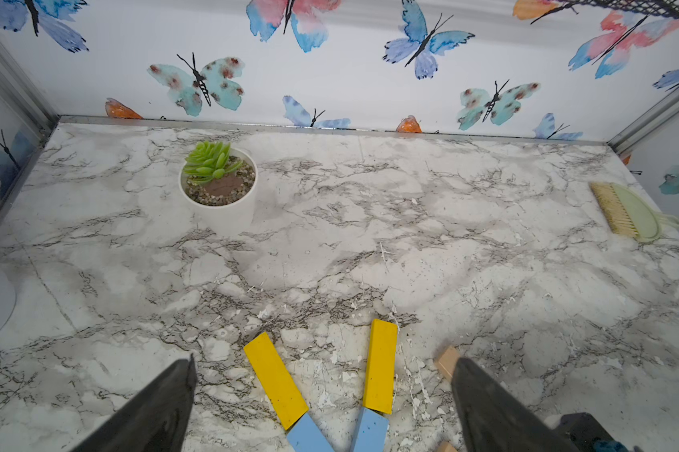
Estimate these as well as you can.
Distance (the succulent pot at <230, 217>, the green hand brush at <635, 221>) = 27.7 inches
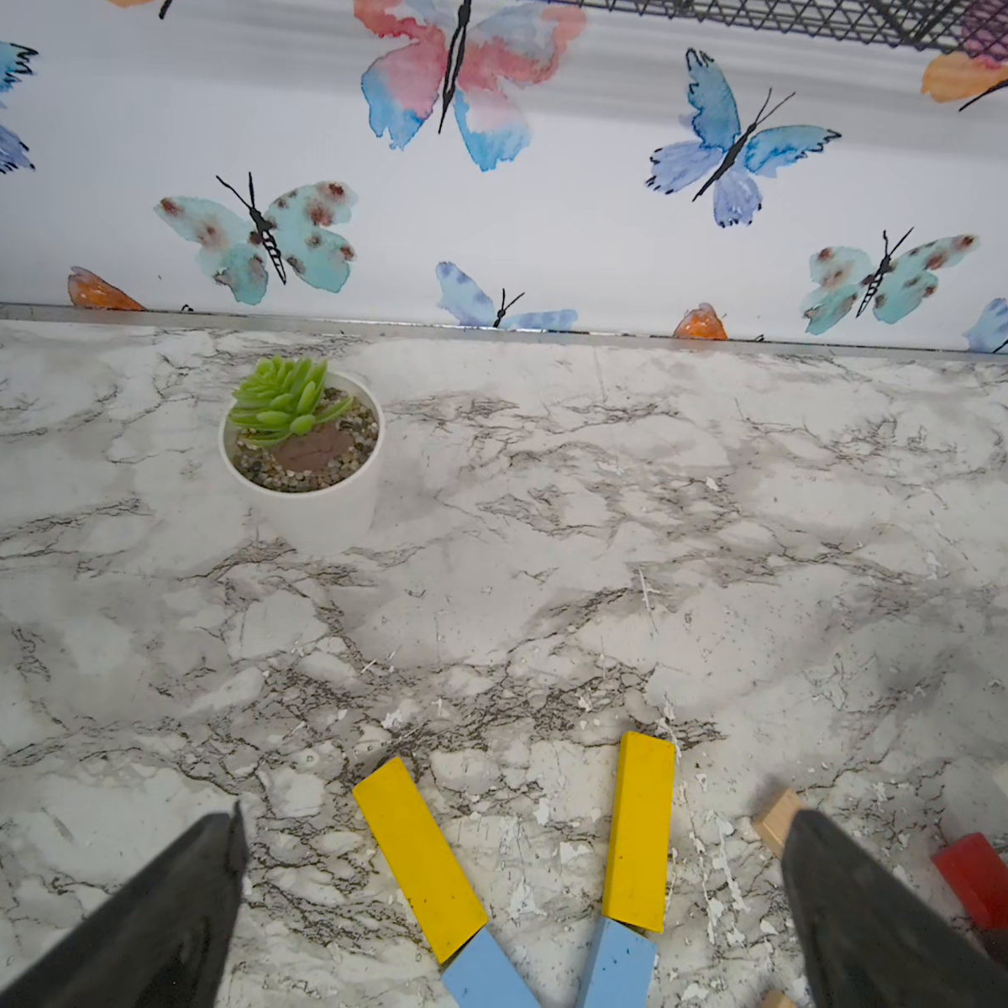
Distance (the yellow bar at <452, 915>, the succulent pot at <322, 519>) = 8.3 inches
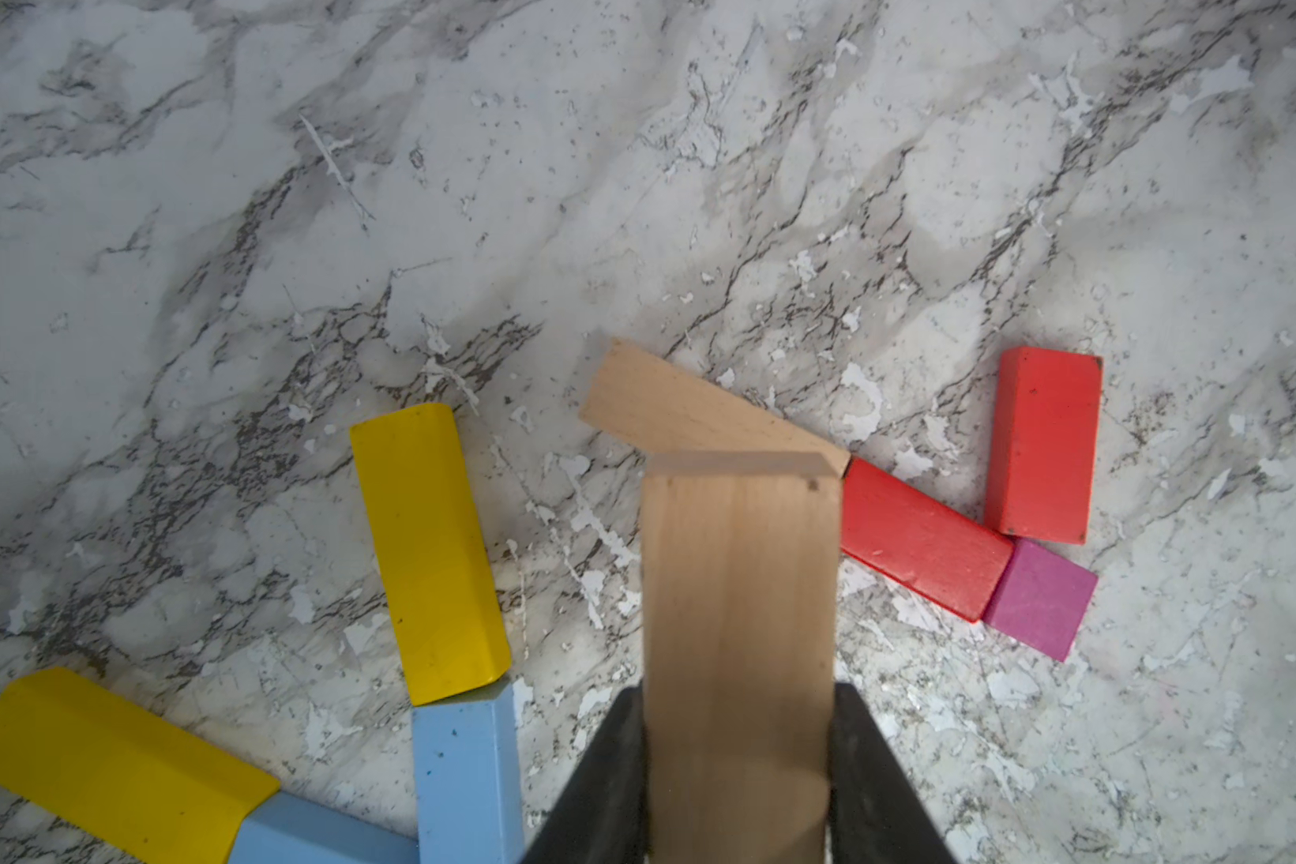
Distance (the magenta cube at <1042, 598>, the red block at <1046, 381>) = 2.7 inches
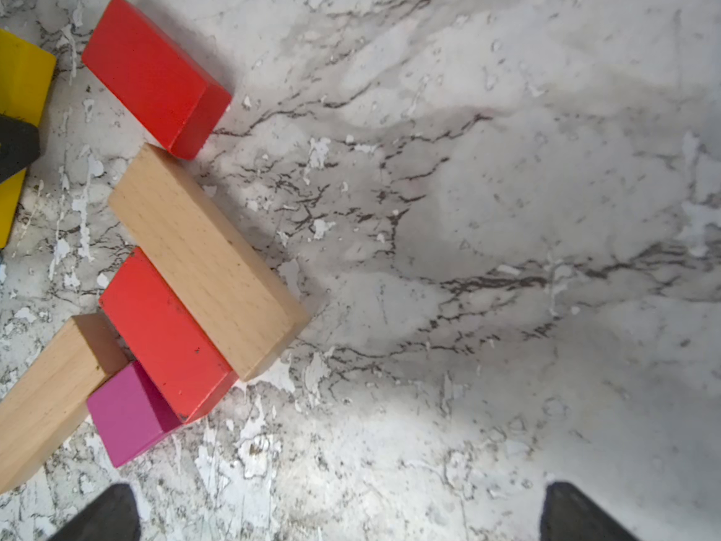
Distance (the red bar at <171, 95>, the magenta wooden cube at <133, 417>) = 4.6 inches
